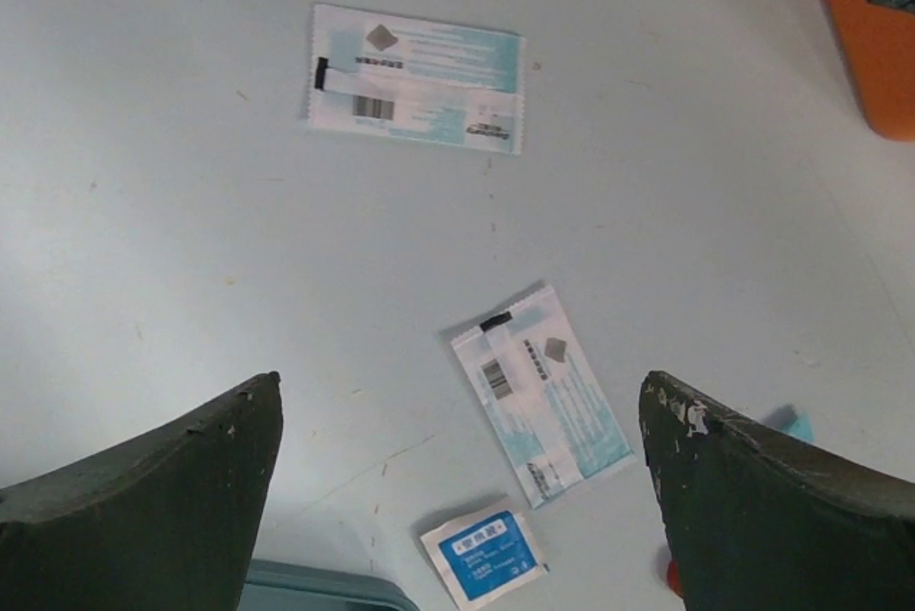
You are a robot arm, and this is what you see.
Operator: Pushing the teal tray at pixel <310, 610> rightward: does that bring it nearer the image centre?
Robot: Yes.
Operator: If the gripper is at the image centre, which way, left or right, must it move in the image to get away from the teal tray at pixel <310, 610>?
Robot: Right.
